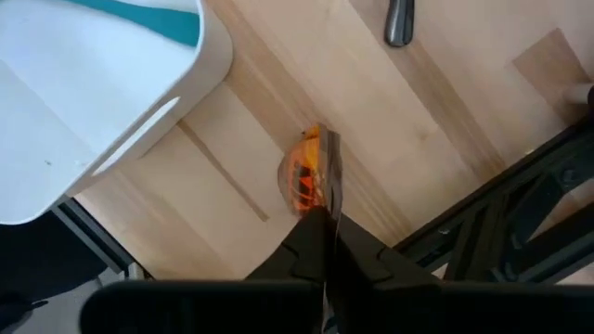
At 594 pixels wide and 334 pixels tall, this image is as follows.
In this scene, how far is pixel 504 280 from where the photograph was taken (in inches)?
5.79

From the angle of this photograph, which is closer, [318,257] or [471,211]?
[318,257]

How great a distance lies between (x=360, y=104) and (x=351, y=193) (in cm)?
6.0

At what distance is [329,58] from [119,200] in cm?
17.7

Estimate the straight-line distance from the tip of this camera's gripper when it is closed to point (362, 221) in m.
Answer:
0.111

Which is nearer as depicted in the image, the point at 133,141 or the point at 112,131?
the point at 133,141

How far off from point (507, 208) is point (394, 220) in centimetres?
6.7

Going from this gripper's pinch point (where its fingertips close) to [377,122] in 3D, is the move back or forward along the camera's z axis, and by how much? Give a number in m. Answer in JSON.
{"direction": "forward", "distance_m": 0.088}

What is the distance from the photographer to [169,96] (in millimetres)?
125

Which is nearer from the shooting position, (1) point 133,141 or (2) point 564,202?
(1) point 133,141

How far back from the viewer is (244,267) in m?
0.226

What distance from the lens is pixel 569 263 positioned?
19.2cm

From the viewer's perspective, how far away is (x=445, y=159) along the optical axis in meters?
0.201

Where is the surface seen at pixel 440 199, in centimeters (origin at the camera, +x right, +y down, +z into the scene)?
(9.8, 2.1, 20.7)

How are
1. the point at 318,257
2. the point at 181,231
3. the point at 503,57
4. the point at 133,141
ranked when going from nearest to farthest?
the point at 318,257
the point at 133,141
the point at 503,57
the point at 181,231

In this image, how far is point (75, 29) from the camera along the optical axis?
0.187m

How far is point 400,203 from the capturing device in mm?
209

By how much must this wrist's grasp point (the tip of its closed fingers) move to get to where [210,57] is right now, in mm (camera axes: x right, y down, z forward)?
(-50, -69, 28)

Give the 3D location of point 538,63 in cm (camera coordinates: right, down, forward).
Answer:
(14.9, -6.5, 18.4)

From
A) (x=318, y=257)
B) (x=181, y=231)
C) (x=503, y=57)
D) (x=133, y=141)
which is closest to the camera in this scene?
(x=318, y=257)

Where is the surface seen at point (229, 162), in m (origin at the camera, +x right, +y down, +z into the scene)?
(-0.046, -0.004, 0.207)

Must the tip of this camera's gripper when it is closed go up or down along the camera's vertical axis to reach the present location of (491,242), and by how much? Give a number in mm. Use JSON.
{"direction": "down", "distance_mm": 21}

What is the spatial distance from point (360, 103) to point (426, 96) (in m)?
0.042

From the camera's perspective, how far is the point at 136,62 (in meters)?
0.191

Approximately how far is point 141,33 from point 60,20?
5.0 cm

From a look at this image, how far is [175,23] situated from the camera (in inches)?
7.18
